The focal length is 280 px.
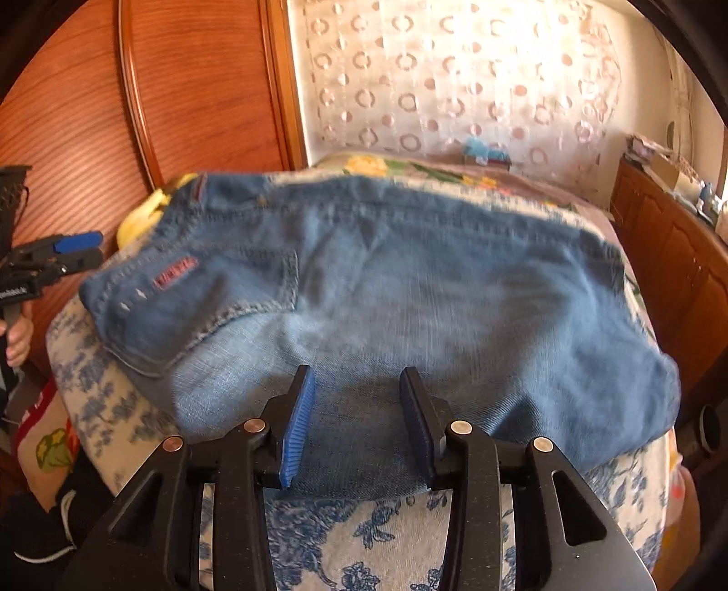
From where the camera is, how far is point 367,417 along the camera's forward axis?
4.45 inches

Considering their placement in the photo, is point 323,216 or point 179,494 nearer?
point 179,494

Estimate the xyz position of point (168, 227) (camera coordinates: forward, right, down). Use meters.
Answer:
(0.288, -0.236, -0.093)

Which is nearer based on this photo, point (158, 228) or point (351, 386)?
point (351, 386)

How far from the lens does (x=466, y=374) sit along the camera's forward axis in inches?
4.84

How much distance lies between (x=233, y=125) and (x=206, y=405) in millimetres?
1159

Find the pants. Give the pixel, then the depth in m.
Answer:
(432, 282), 0.190 m

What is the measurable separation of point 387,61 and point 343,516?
217.1 centimetres

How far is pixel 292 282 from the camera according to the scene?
19.5 cm

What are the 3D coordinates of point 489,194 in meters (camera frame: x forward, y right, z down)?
(0.330, 0.182, -0.145)

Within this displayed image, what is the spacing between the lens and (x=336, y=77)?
5.209 ft

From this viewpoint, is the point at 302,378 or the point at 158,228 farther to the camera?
the point at 158,228

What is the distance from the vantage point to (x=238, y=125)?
0.904 meters

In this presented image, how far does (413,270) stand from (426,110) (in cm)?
192.2

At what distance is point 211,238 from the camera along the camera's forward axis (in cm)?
25.0

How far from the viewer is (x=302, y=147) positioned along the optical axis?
2.073 m

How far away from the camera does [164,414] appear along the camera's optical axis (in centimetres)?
14.4

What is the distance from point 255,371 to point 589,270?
10.36 inches
